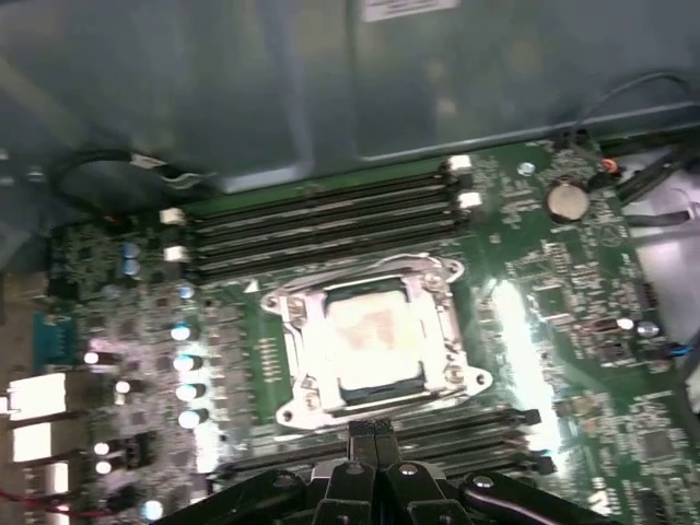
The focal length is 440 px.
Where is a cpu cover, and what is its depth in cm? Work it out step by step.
Location: (438, 327)
Endpoints: (358, 266), (386, 412)
Apparent size = √((386 − 358)² + (412 − 266)²) = 149 px
Actual size ≈ 7.2 cm
Depth = focal length × actual size ÷ apparent size = 440 × 7.2 ÷ 149 = 21.3 cm
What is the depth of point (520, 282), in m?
0.22
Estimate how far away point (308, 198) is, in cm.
23.0
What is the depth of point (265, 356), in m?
0.21
